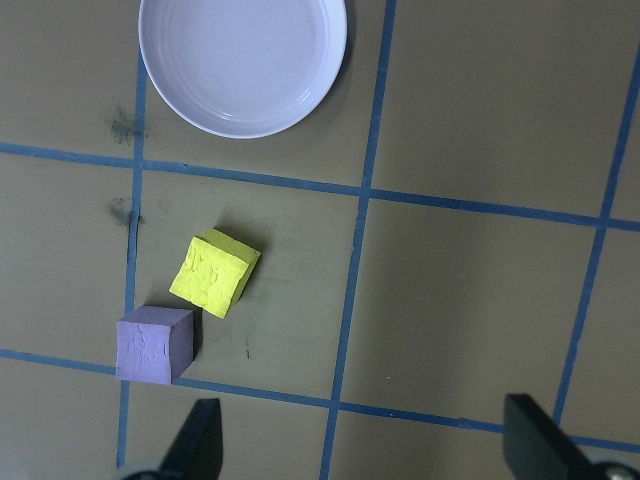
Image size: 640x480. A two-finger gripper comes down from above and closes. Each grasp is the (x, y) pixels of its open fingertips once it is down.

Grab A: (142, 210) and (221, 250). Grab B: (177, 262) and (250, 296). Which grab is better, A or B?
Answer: B

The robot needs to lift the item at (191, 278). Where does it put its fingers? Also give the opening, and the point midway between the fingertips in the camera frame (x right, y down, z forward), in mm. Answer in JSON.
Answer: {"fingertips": [[183, 253], [253, 288]], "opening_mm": 79, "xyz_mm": [-109, 34, 470]}

